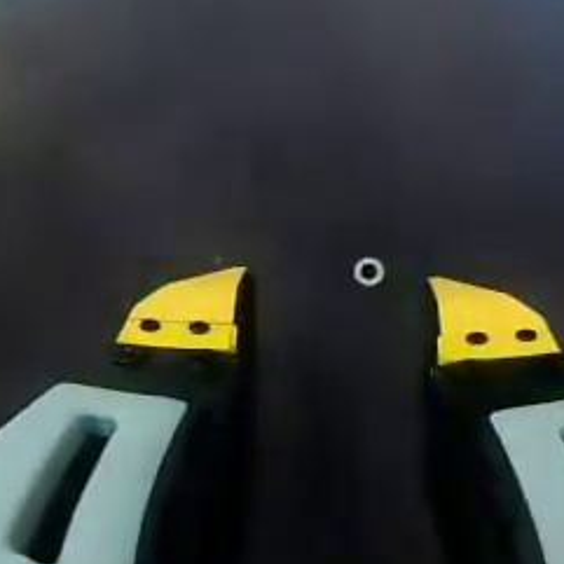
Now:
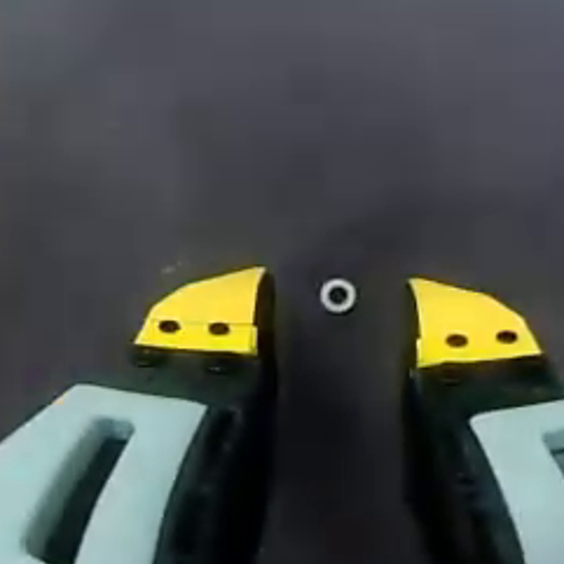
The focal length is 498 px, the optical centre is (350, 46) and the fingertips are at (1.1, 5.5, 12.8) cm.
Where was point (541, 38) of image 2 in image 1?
[527, 57]
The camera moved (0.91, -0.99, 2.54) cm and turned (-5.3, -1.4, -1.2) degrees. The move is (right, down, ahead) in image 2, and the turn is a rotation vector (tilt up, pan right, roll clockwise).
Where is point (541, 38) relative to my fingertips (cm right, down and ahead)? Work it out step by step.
In image 1: (527, 57)
Lens distortion: small
Corrected for the turn = (527, 57) rotated by (5.3, 1.4, 1.2) degrees = (541, 15)
Parallax in y = 15 - 38 = -23 px
Pixels from centre = 15 - 46 = -31 px
Depth = (focal length × move down - pixels from centre × move ahead) / parallax = (498 × (-0.99) - (-31) × 2.54) / (-23) = (-493.02 - (-78.74)) / (-23) = -414.28 / (-23) = 18.0 cm
Right of the camera ≈ 7.3 cm
Down from the camera ≈ -0.3 cm
From the fingertips = (right, down, depth) - fingertips = (7.3, -0.3, 18.0) - (1.1, 5.5, 12.8) = (6.2, -5.8, 5.2) cm
Would closing now pinch that exact spot? no
